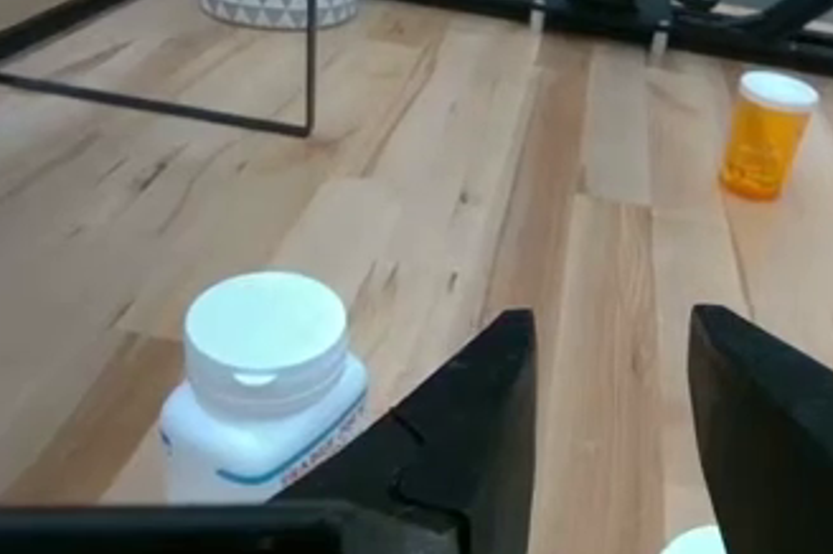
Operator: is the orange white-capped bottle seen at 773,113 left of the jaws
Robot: no
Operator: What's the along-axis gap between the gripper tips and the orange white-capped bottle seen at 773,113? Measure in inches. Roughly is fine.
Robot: around 14 in
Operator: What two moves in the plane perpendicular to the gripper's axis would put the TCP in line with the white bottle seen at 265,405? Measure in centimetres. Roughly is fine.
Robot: left 7 cm, down 6 cm
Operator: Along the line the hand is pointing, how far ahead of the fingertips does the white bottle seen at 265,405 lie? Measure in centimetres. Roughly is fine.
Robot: around 7 cm
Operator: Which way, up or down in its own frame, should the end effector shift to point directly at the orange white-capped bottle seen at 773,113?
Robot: down
